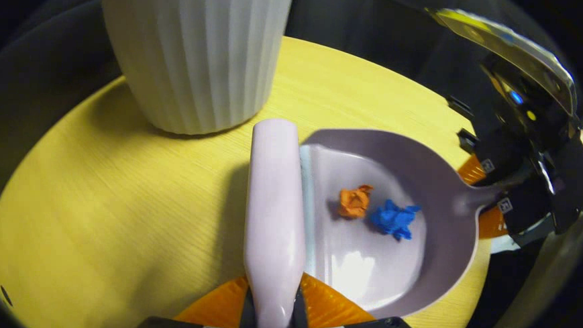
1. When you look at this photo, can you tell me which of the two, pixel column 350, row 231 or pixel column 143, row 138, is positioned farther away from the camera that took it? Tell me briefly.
It's pixel column 143, row 138.
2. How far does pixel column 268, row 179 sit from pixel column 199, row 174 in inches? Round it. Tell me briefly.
Looks like 5 inches.
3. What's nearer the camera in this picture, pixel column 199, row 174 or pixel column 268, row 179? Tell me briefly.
Pixel column 268, row 179 sits closer.
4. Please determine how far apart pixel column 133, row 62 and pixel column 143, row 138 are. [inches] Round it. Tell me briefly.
My estimate is 5 inches.
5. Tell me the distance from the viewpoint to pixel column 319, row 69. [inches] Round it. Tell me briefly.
Maybe 17 inches.
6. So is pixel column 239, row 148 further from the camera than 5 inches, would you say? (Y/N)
Y
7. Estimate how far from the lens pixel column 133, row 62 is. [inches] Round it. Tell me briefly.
Somewhere near 6 inches.
